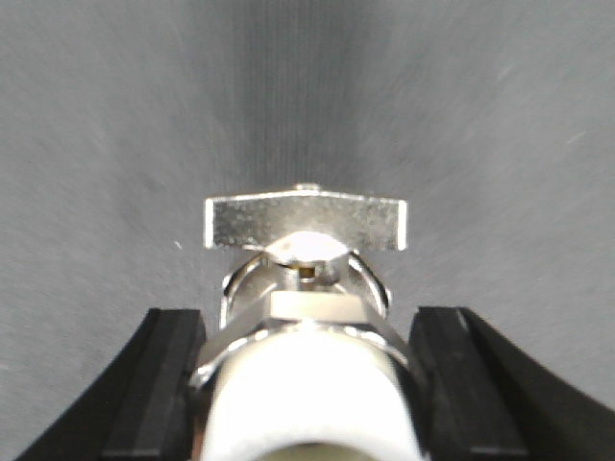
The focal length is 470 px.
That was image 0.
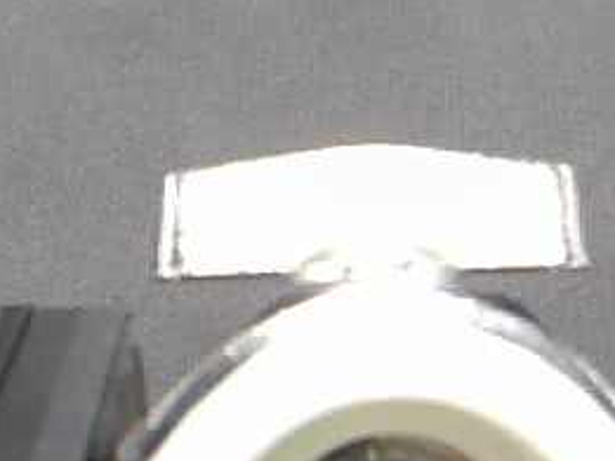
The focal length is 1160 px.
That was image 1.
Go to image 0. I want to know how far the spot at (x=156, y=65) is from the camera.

Roughly 21.2 cm

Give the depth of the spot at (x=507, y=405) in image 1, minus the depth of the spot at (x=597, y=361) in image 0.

-15.8 cm

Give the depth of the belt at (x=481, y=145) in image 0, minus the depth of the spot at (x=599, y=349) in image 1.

-16.0 cm

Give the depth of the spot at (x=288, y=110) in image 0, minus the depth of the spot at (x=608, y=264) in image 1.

-19.0 cm

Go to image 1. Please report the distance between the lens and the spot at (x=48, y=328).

Roughly 10.8 cm

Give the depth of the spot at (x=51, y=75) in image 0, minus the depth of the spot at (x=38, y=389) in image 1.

10.9 cm

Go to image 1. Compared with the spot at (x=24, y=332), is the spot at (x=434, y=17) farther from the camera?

Yes

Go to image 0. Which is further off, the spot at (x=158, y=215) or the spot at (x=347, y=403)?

The spot at (x=158, y=215)

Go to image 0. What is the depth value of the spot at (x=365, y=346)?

Roughly 9.4 cm

